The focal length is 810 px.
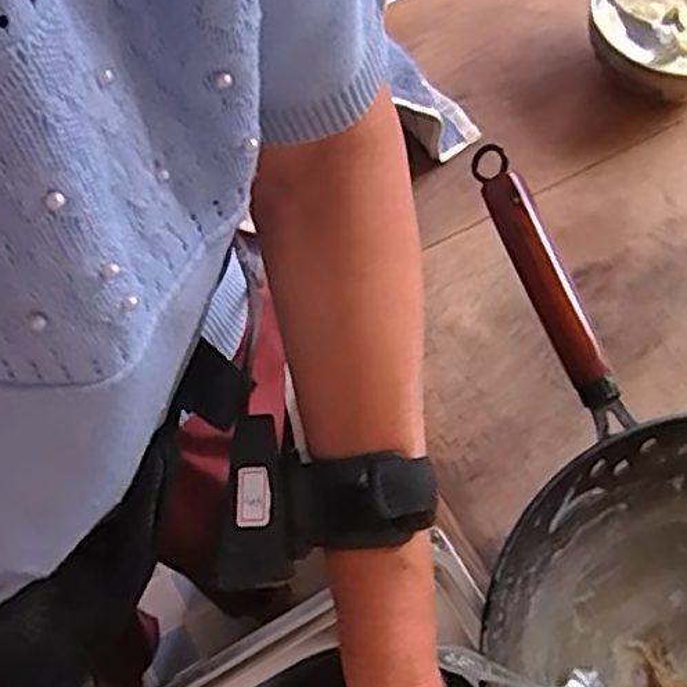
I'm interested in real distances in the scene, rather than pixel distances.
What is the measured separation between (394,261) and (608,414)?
256 millimetres

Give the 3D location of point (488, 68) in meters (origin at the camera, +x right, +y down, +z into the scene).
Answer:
(0.138, -0.261, 0.774)

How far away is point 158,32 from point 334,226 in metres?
0.111

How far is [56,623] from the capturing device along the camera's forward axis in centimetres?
35.7

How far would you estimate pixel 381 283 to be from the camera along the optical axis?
322 mm

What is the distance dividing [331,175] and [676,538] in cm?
38.6

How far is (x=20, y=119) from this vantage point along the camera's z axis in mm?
186

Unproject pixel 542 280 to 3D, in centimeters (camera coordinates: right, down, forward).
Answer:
(13.1, -4.2, 53.5)

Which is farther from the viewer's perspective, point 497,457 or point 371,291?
point 497,457

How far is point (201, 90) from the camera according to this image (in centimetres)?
24.7

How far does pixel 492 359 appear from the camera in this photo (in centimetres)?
63.4

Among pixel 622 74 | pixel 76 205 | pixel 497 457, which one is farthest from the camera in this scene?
pixel 622 74

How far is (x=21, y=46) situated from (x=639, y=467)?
46.7cm

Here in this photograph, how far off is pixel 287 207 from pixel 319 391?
76 mm

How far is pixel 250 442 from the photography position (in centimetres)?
35.0

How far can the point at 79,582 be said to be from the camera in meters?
0.371

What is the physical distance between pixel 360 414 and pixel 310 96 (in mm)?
121

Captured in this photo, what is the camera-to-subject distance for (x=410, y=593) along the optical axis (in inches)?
12.32

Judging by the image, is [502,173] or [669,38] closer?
[502,173]

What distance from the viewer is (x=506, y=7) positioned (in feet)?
2.688

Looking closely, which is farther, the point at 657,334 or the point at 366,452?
the point at 657,334

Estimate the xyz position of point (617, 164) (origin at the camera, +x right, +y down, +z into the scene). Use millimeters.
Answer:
(243, -159, 719)

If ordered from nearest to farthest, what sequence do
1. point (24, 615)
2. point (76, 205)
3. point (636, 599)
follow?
point (76, 205), point (24, 615), point (636, 599)
